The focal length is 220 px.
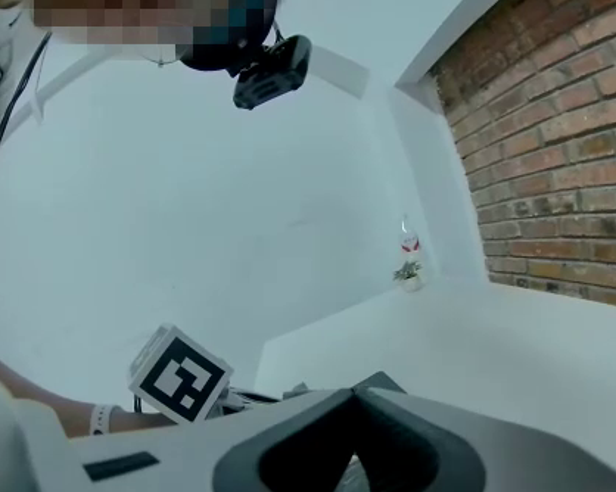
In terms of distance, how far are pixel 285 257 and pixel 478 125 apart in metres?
0.740

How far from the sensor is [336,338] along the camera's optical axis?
19.25 inches

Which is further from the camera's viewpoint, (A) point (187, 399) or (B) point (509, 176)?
(B) point (509, 176)

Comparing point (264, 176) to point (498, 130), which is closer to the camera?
point (498, 130)

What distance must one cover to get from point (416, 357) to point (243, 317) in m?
0.574

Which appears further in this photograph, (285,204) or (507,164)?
(285,204)

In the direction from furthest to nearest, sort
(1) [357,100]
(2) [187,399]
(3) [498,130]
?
(1) [357,100], (3) [498,130], (2) [187,399]

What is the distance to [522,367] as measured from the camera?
171 millimetres

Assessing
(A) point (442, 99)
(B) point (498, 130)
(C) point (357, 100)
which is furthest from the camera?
(C) point (357, 100)

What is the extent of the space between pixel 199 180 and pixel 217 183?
65 mm

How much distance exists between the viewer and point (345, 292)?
734 millimetres

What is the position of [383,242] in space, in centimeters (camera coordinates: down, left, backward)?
(-1.7, -26.3, -75.1)

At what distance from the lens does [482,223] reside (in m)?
0.620

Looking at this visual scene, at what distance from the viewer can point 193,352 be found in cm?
17.0

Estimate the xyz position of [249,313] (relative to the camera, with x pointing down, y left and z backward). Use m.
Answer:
(0.217, 0.197, -0.720)

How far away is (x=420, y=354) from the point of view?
30.2 centimetres

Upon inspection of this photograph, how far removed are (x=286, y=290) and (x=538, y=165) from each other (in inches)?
32.19

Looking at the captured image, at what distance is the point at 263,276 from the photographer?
72.9 cm

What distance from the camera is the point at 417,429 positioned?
2.03 inches

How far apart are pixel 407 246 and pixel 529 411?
542 mm

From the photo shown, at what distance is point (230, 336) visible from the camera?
714 mm

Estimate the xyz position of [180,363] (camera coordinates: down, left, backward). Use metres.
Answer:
(0.091, 0.108, -0.161)

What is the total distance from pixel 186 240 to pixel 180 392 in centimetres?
66.6
